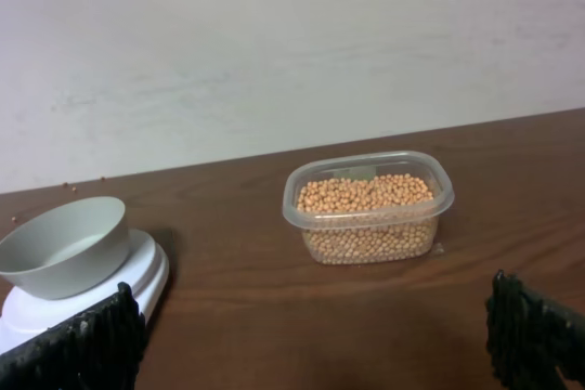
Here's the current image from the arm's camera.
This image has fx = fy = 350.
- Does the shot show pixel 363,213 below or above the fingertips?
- Above.
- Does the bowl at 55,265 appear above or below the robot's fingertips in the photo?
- Above.
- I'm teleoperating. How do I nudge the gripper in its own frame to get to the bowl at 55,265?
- Left by 209 mm / down by 103 mm / forward by 164 mm.
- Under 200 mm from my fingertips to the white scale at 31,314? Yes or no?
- No.
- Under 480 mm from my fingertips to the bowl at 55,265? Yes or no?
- Yes.
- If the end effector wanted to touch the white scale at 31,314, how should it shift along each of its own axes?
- Left by 249 mm / down by 159 mm / forward by 167 mm.
